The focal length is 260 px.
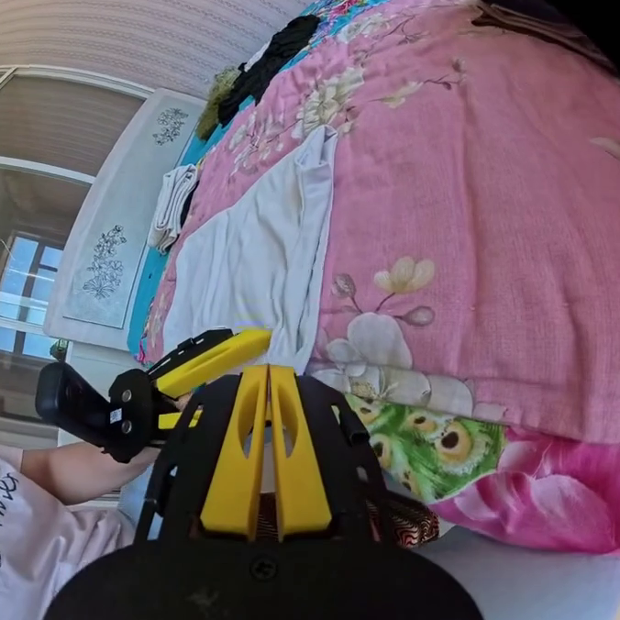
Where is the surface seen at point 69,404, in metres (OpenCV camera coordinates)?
(-0.159, 0.055, 0.114)

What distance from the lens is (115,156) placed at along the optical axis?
1123mm

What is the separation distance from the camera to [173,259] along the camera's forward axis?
0.718 meters

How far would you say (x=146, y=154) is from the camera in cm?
123.8

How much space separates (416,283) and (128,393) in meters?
0.238

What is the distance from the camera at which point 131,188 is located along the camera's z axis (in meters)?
1.171

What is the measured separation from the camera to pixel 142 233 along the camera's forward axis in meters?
1.189

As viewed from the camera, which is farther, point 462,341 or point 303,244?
point 303,244

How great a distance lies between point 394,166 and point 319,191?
73 mm

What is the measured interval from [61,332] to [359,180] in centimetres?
141.6

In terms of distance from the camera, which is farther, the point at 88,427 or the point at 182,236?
the point at 182,236

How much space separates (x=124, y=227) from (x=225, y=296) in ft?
4.078

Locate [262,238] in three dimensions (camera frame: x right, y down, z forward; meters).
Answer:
(-0.054, -0.087, 0.306)

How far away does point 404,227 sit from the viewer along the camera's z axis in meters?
0.182

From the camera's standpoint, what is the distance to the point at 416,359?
0.505ft

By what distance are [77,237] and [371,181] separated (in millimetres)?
1470

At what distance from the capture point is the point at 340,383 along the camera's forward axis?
0.642 feet

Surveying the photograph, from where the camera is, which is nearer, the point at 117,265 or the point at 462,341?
the point at 462,341

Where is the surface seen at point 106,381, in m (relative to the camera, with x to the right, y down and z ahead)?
(-1.115, 0.349, 1.091)

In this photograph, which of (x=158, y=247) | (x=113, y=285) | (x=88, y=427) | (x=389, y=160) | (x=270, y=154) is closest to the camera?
(x=88, y=427)

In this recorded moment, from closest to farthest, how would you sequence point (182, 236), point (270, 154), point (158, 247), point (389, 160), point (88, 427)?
point (88, 427) < point (389, 160) < point (270, 154) < point (182, 236) < point (158, 247)

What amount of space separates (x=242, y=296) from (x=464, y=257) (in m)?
0.233

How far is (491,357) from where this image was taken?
0.123m
